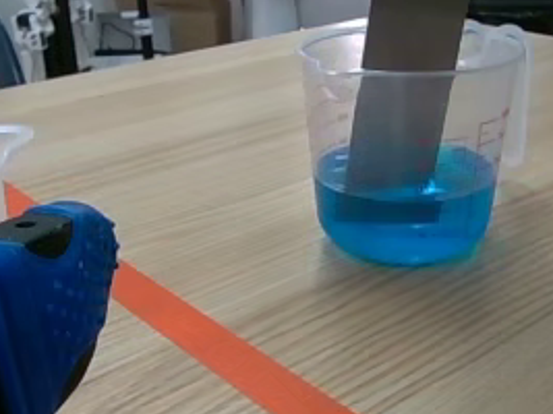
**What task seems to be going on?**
Dipping a flat strip into liquid

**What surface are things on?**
They are on a light wood-grain table with a strip of orange tape.

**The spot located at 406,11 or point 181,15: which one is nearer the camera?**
The spot located at 406,11

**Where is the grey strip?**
The grey strip is in the clear measuring jug, partly in the blue liquid.

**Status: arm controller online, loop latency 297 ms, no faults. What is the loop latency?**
The loop latency is 297 ms.

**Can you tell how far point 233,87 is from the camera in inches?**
25.1 inches

